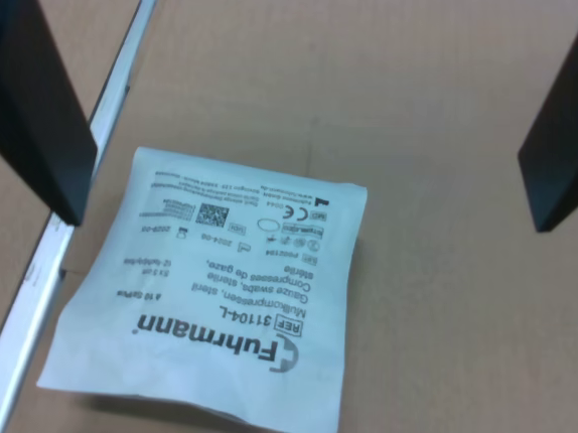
Please compare the cotton packet at (212, 294) and pixel (397, 333) and say which is nearer to the camera. Use a full sentence.
Answer:
Looking at the cotton packet at (212, 294) and pixel (397, 333), what sits nearer the lens is the cotton packet at (212, 294).
What margin of depth does pixel (353, 57) have over pixel (333, 365)? Use a full sentence.
Answer:
The additional distance from the camera to pixel (353, 57), beyond pixel (333, 365), is 11.0 centimetres.
how far apart pixel (353, 57) and the cotton packet at (212, 294)
Use a full sentence.
Answer:
Pixel (353, 57) and the cotton packet at (212, 294) are 14.3 centimetres apart.
